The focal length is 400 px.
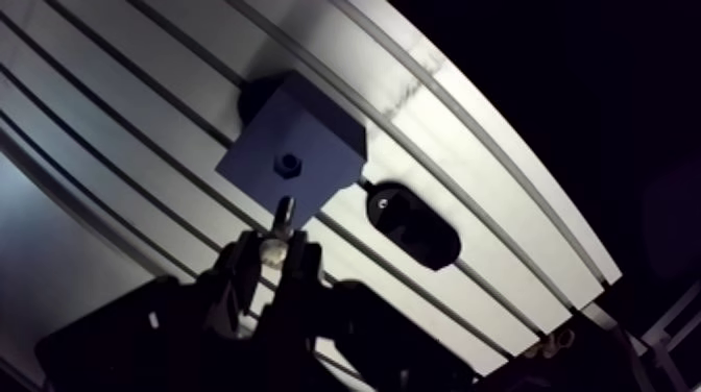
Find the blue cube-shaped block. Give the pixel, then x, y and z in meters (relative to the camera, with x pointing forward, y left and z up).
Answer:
[317,136], at (0.251, 0.018, 0.045)

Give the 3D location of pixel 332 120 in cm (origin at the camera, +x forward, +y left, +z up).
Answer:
(26.6, 0.9, 5.8)

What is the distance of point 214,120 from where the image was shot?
0.32 meters

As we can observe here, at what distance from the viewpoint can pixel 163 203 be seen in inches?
14.45

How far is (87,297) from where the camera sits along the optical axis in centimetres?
41.7

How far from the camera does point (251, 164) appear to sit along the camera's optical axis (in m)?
0.26

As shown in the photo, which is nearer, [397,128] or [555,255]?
[397,128]

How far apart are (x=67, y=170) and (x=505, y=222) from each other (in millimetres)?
446

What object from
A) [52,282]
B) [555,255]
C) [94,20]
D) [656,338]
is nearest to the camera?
[94,20]

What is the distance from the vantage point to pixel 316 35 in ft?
0.93

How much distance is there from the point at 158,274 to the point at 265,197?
20.9 cm

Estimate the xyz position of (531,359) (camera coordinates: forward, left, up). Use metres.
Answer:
(1.847, -0.982, -0.809)

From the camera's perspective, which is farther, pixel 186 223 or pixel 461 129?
pixel 186 223

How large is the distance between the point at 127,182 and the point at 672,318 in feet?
8.78

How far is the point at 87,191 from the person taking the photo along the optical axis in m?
0.36

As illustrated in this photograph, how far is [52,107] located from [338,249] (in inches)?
12.83

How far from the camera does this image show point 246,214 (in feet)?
1.20

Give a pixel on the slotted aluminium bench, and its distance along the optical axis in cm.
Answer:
(115, 156), 33.7 cm

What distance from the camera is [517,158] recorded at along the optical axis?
1.060 ft
